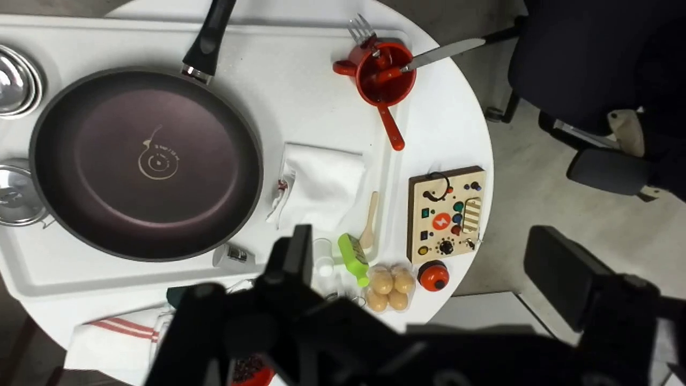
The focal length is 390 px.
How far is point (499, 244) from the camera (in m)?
1.996
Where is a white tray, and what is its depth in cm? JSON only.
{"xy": [289, 80], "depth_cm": 61.1}
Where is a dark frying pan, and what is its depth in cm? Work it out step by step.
Position in the image: (147, 184)
Endpoints: (120, 68), (222, 242)
Span in pixels = √((222 - 120)² + (242 - 68)²) = 202 px
Real span ≈ 30.4 cm
Depth = focal length × real span / span in pixels = 390 × 30.4 / 202 = 58.7 cm
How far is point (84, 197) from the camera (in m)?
0.609
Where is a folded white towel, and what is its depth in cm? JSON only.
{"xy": [328, 183], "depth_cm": 68.1}
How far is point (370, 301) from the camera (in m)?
0.828
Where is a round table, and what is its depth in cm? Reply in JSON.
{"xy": [445, 123], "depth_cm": 71.5}
